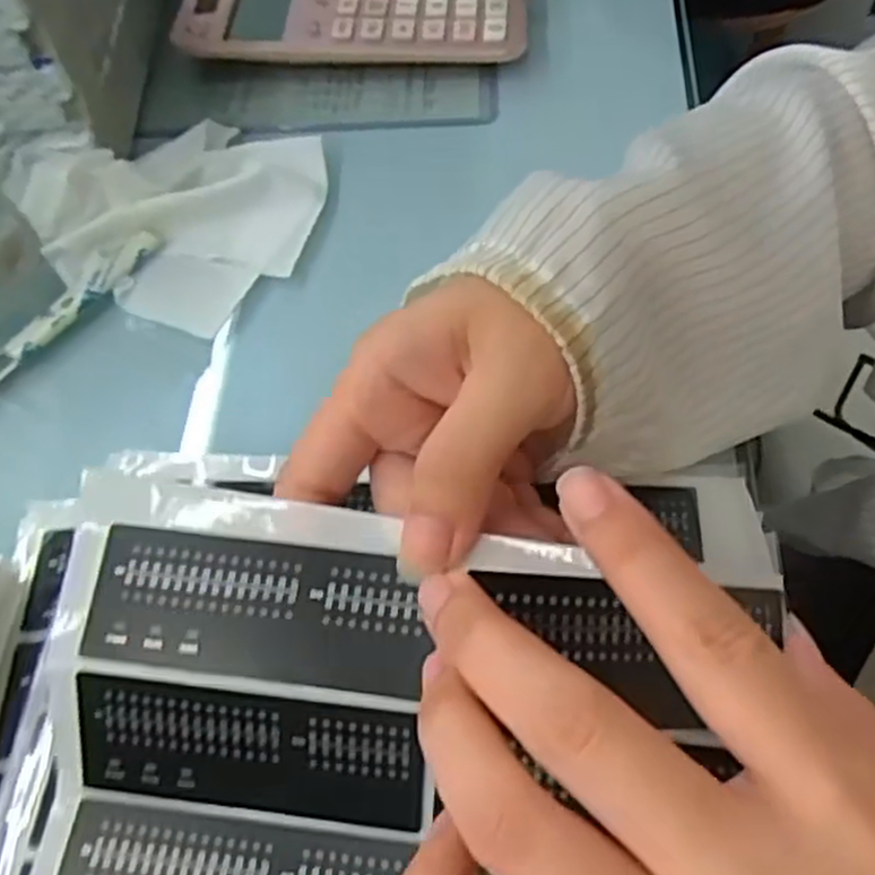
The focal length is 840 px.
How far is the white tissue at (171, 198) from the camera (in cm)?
37.2
